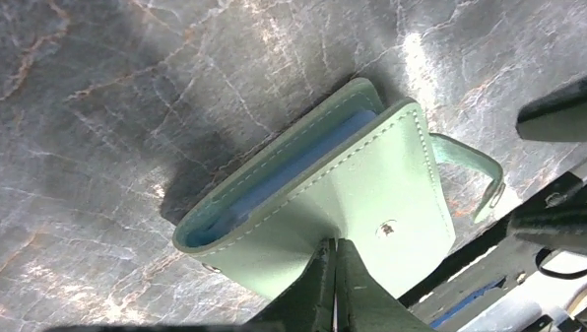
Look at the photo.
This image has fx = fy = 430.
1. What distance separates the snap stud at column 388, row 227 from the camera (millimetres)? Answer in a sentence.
The camera is 153 mm from the snap stud at column 388, row 227.
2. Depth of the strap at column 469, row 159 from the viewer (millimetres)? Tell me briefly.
Approximately 149 mm.
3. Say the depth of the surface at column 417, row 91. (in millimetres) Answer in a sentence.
The camera is 142 mm from the surface at column 417, row 91.
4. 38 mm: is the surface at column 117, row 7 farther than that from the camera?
yes
